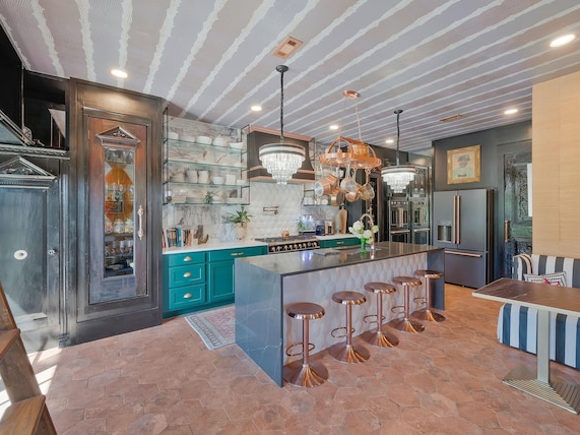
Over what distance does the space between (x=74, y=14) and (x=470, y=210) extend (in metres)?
5.77

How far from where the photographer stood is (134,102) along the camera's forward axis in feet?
11.0

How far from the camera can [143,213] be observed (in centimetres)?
340

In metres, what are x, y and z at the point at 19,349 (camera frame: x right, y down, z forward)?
(-1.12, 0.55, 1.17)

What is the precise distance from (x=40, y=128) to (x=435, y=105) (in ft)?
16.4

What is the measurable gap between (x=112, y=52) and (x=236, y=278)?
2393 millimetres

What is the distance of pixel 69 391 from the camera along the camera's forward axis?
2.21 m

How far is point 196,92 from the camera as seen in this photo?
3.36 metres

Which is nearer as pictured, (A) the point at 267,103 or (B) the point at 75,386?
(B) the point at 75,386

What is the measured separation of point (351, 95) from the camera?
3.36m

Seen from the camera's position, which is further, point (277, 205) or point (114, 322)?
point (277, 205)

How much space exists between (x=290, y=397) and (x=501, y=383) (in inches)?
68.0

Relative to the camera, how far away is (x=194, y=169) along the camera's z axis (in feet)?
14.2

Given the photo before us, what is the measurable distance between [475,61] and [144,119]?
3597 mm

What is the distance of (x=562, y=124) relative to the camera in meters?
3.11

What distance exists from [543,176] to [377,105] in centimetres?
210

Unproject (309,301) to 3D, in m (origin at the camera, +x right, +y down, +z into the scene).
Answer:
(0.19, 0.83, 2.79)

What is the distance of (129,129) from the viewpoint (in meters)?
3.31

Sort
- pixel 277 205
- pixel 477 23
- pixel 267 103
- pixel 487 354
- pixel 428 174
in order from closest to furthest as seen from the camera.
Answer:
pixel 477 23
pixel 487 354
pixel 267 103
pixel 277 205
pixel 428 174

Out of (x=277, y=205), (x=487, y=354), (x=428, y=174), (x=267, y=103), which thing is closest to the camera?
(x=487, y=354)

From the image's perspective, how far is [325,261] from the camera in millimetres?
2764

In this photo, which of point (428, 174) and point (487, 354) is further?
point (428, 174)

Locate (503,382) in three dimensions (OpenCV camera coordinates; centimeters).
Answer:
(174, 135, 231)
